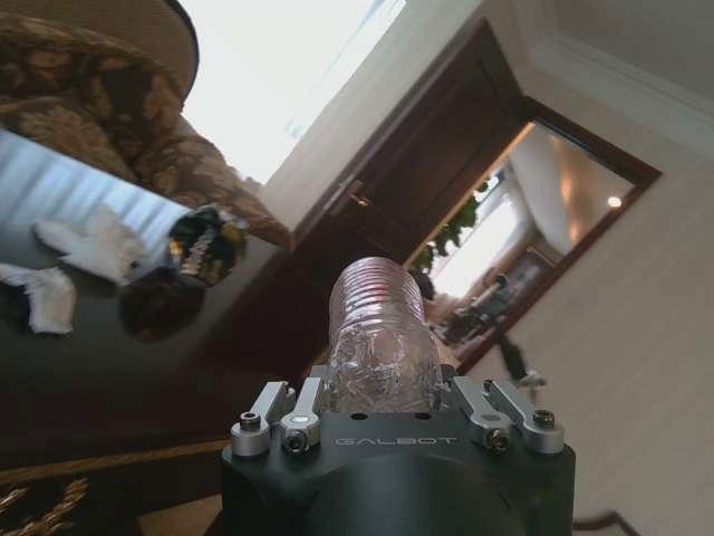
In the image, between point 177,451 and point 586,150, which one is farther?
point 586,150

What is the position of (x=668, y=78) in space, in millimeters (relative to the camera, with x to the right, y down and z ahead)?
(1617, -1018, 2266)

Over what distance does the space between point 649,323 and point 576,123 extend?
1.183 metres

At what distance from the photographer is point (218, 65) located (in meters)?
2.489

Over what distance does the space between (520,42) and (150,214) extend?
2.660m

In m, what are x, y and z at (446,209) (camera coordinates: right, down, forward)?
(0.575, -0.421, 2.853)

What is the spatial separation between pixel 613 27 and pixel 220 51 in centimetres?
211.0

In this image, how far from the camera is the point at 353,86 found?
2.470m

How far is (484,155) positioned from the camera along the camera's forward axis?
2740 mm

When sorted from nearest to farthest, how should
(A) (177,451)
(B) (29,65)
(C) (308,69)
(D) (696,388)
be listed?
(A) (177,451), (B) (29,65), (D) (696,388), (C) (308,69)

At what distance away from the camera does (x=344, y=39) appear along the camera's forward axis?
2.903 m

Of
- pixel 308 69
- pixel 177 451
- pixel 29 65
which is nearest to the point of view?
pixel 177 451

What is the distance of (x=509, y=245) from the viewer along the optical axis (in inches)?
147.46

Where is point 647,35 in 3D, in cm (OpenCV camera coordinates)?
(143.0, -118.1, 215.3)

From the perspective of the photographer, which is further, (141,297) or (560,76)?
(560,76)

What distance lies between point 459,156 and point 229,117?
4.723 ft

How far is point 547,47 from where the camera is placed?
271.4cm

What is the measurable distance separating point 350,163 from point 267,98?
89.9cm

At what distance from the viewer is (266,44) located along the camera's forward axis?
2.580 meters

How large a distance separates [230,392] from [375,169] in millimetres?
2023

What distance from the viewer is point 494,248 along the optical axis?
3716 millimetres

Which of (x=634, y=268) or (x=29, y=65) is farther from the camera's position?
(x=634, y=268)

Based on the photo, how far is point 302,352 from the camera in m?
0.657
